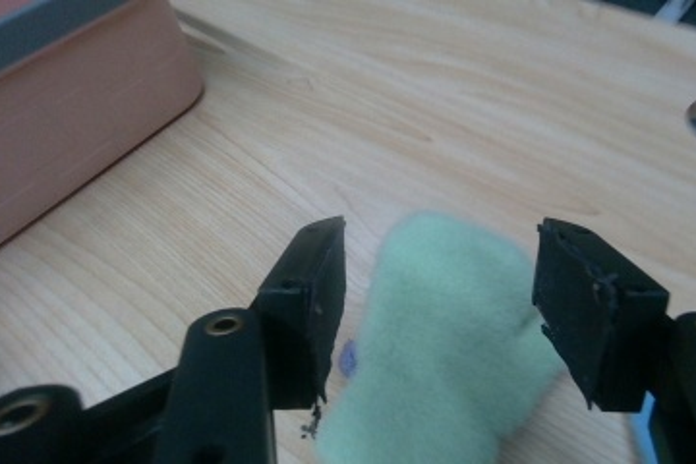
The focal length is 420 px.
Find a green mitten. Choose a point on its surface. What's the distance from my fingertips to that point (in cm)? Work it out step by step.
Where the fingertips would meet: pixel (432, 256), depth ~ 11.2 cm
Green mitten: pixel (459, 360), depth ~ 15.4 cm
Ahead = object depth - fingertip depth = 15.4 - 11.2 = 4.2 cm
Right of the fingertips ~ 1.3 cm
Down from the fingertips ~ 4.1 cm
Total distance = sqrt(ahead**2 + right**2 + down**2) = sqrt(4.2**2 + 1.3**2 + 4.1**2) = 6.0 cm
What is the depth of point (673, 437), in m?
0.065
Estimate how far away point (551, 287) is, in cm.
9.4
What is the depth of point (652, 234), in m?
0.202
